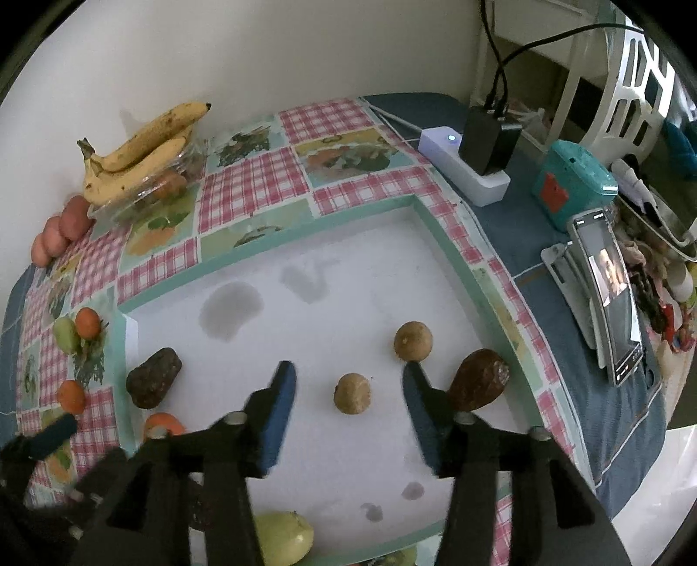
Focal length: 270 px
The small round brown fruit: how wide?
[A] 0.9 inches [B] 0.3 inches [C] 0.5 inches [D] 1.5 inches

A

how far apart the small round brown fruit at column 352, row 393 and the stand at column 576, row 303
[A] 8.8 inches [B] 15.7 inches [C] 28.0 inches

A

how far the white mat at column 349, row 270 from the counter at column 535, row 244
[A] 7.7 inches [B] 3.9 inches [C] 2.0 inches

A

